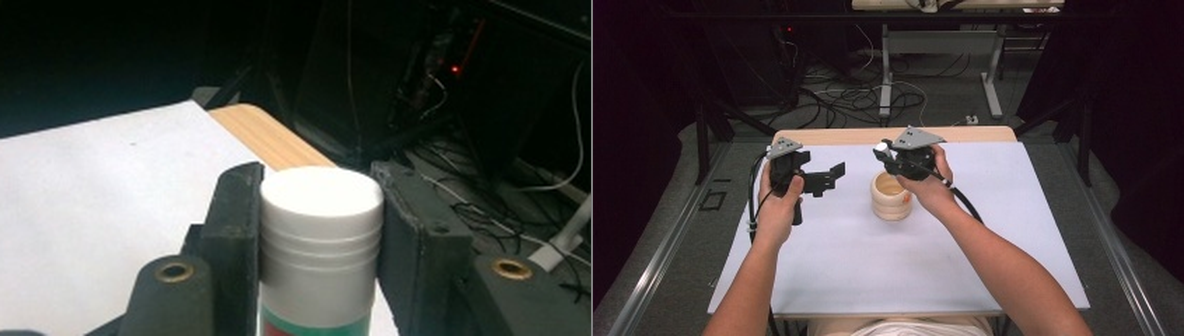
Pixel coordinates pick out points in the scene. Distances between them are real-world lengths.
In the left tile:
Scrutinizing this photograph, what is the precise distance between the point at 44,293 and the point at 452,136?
6.468 feet

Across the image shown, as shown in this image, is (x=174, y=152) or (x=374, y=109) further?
(x=374, y=109)

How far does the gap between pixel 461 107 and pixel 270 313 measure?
191.1 cm

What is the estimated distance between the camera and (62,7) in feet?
1.480

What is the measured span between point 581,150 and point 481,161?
299 millimetres

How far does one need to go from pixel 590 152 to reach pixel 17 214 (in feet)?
5.417

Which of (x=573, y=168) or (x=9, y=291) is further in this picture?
(x=573, y=168)

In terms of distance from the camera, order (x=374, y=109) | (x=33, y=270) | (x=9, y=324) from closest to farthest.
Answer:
1. (x=9, y=324)
2. (x=33, y=270)
3. (x=374, y=109)

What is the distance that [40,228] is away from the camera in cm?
33.5

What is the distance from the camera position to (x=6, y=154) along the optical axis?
39.3cm

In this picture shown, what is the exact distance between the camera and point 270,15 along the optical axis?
136.3 cm

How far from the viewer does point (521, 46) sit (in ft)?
5.062

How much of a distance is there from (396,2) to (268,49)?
40.9 centimetres

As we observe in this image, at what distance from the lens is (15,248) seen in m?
0.316

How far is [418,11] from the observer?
52.51 inches

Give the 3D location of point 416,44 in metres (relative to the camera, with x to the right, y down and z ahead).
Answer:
(0.381, -0.392, 1.453)

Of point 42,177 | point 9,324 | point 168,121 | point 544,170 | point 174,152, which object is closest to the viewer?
point 9,324

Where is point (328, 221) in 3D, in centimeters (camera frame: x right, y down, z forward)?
(0.5, 0.9, 7.4)

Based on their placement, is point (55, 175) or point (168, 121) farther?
point (168, 121)

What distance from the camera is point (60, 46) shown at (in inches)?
18.32

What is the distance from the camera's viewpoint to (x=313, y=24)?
147.0 cm

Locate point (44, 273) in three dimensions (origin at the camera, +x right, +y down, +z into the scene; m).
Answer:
(-0.175, 0.073, 0.305)

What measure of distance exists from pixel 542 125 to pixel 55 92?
1561mm
